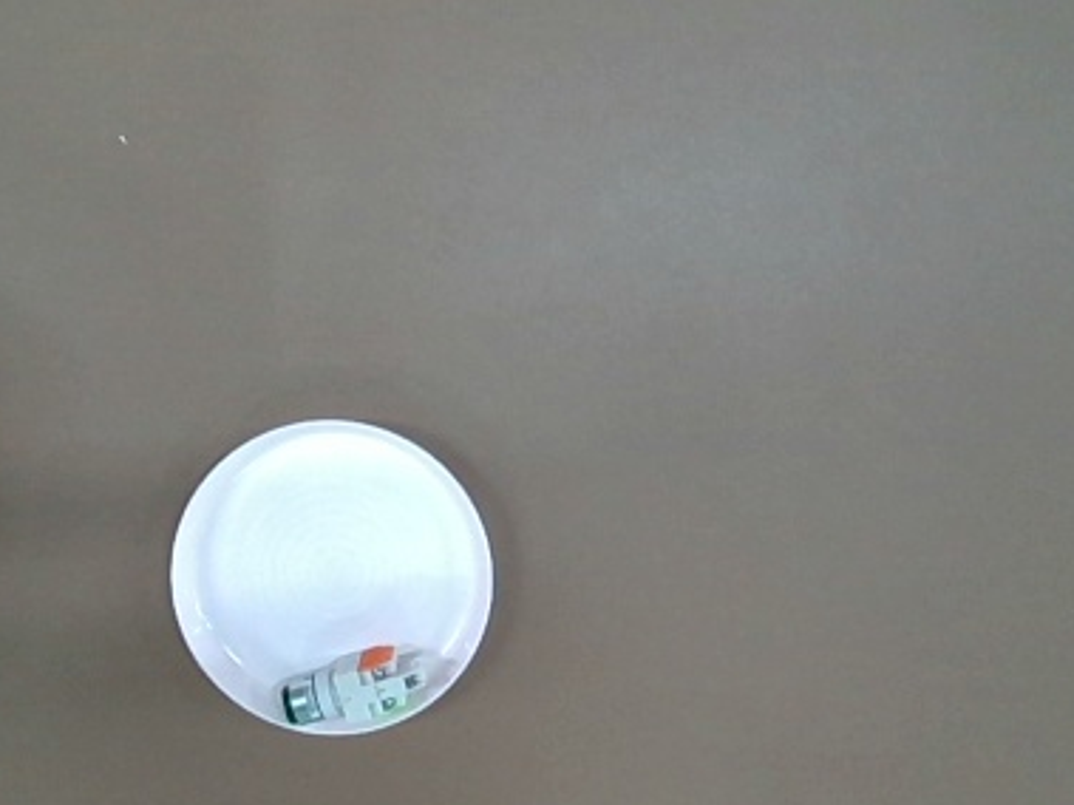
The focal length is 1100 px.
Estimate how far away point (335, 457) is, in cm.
62.9
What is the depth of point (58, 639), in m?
0.652
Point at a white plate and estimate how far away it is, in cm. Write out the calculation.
Position in the image: (273, 539)
Endpoints: (171, 578), (494, 578)
Size in the image = 494 - 171 = 323 px
Physical size: about 18.6 cm
Depth = focal length * physical size / size in the image = 1100 * 18.6 / 323 = 63.3 cm
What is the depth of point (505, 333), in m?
0.626
